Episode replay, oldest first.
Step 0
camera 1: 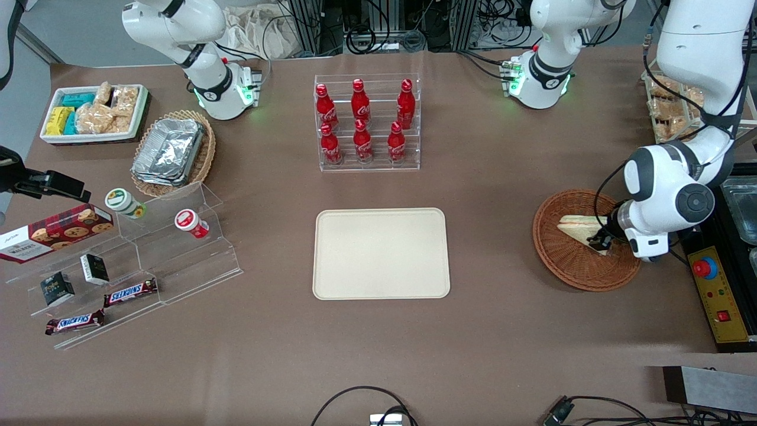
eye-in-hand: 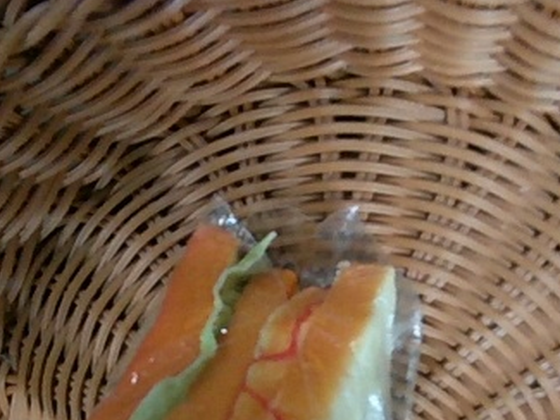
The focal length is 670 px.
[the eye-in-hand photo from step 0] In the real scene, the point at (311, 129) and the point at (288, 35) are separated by three centimetres, point to point.
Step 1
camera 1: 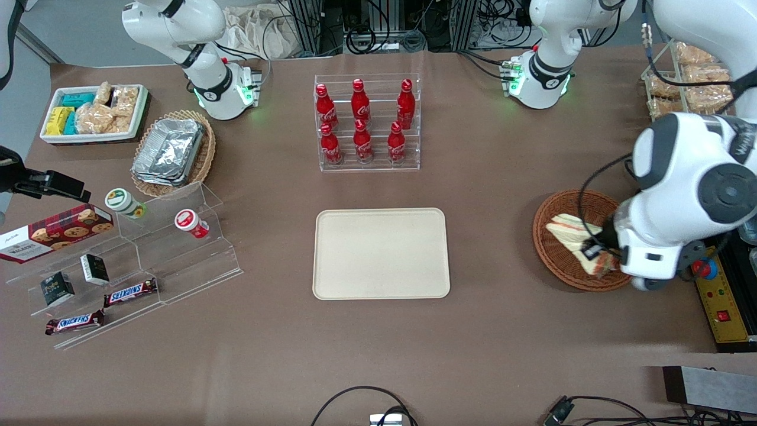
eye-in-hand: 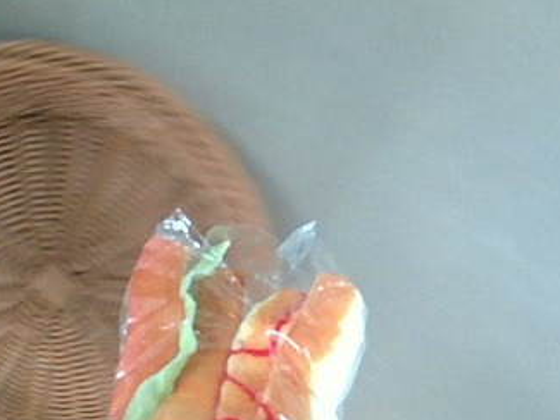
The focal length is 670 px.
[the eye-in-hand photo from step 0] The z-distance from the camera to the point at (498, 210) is seventeen centimetres.
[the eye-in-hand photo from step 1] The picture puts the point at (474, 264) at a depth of forty-two centimetres.
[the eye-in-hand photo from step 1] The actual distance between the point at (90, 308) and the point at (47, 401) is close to eight centimetres.
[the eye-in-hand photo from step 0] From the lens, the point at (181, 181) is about nineteen centimetres away.
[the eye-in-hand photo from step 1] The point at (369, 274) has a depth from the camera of forty-three centimetres.
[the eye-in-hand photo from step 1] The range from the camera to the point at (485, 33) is forty-one centimetres.
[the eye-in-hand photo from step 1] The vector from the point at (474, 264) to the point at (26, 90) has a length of twenty-nine centimetres.
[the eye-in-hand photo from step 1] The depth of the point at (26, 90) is forty-one centimetres.
